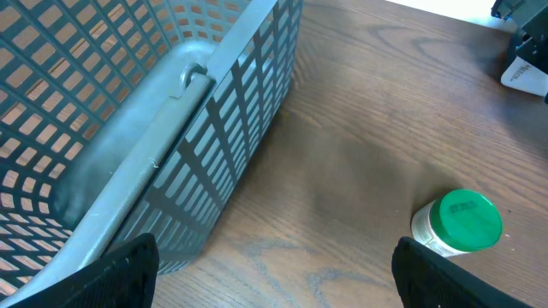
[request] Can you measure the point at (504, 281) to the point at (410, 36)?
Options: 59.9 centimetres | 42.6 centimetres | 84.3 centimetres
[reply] 42.6 centimetres
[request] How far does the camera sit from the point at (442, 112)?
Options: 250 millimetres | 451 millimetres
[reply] 451 millimetres
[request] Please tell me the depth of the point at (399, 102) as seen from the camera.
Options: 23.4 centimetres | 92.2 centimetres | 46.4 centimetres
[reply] 46.4 centimetres
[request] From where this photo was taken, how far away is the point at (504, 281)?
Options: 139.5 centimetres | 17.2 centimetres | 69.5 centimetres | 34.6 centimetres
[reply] 34.6 centimetres
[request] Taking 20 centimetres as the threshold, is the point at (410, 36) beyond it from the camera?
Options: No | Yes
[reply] Yes
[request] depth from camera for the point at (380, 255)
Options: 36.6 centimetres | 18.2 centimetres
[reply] 36.6 centimetres
